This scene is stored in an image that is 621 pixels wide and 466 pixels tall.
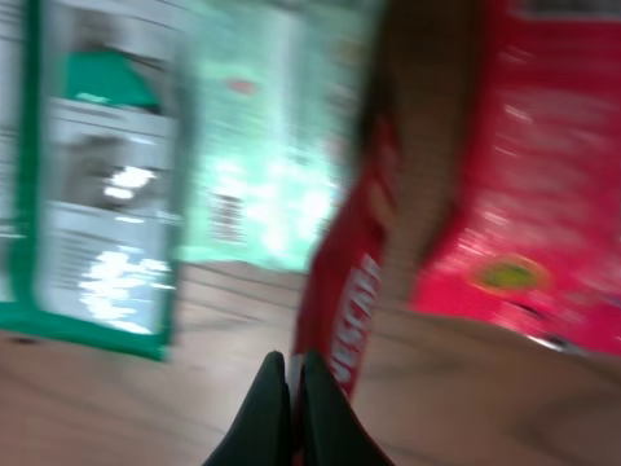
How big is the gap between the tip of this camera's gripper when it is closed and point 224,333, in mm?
137

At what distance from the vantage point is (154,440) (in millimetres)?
241

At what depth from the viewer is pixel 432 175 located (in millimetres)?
202

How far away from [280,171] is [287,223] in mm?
24

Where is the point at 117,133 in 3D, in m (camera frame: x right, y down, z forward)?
(-0.088, -0.045, 0.184)

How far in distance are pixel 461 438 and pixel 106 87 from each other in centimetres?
25.4

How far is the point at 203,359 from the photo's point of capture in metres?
0.228

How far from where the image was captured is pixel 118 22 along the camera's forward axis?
17.0cm

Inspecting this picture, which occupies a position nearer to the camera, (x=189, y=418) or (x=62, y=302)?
(x=62, y=302)

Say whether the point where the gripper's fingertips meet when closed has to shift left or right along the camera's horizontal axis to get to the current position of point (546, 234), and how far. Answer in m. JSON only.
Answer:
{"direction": "right", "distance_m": 0.102}

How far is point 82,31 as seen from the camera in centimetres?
17.1

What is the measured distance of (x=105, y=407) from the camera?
0.236 metres

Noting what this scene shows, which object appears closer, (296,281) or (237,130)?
(237,130)

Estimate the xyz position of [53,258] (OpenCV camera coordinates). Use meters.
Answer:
(-0.128, 0.013, 0.200)

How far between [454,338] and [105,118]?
20.1cm

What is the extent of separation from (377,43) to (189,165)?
100 mm

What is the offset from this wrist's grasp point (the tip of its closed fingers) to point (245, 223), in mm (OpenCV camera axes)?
(-24, -39, 94)

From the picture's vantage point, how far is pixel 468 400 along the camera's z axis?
23.0 cm

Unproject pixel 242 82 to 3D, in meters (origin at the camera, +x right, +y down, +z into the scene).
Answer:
(-0.028, -0.061, 0.169)

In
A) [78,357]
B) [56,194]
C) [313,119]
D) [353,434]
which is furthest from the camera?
[78,357]

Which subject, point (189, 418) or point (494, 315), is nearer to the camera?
point (494, 315)

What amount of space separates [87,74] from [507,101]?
0.578 feet

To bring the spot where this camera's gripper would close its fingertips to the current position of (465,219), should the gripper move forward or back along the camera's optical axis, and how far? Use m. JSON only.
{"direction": "forward", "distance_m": 0.085}

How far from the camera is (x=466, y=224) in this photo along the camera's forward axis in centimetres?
18.0

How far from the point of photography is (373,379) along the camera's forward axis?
0.750 feet

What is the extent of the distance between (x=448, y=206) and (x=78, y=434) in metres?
0.247

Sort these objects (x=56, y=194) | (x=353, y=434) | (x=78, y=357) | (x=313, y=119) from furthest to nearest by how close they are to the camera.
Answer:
1. (x=78, y=357)
2. (x=56, y=194)
3. (x=313, y=119)
4. (x=353, y=434)
